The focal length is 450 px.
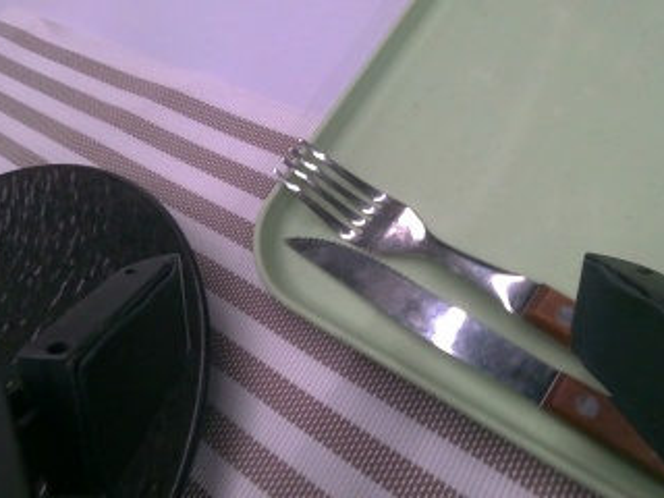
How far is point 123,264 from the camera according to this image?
0.601 feet

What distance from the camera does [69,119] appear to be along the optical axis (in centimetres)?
25.7

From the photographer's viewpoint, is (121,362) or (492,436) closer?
(121,362)

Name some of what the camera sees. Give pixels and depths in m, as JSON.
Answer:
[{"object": "black plate", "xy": [17, 250], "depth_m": 0.203}, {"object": "fork", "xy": [378, 214], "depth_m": 0.178}, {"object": "tray", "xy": [563, 125], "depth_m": 0.177}]

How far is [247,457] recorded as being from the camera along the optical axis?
153 mm

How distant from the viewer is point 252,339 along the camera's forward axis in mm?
172

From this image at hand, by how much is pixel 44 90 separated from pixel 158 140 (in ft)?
0.349

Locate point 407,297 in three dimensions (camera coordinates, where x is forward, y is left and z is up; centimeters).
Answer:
(16.1, -2.7, -1.7)

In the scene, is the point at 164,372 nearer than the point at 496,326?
Yes

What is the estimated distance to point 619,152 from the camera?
166 millimetres

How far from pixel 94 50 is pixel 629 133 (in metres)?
0.298

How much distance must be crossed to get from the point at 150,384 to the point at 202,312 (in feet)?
0.248

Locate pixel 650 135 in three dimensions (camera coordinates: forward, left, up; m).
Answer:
(0.166, -0.118, 0.042)

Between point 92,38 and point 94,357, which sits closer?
point 94,357

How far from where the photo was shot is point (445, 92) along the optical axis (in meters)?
0.197

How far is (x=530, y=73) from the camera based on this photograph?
0.627 feet

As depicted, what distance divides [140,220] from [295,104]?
0.092 m

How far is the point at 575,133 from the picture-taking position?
17.4cm
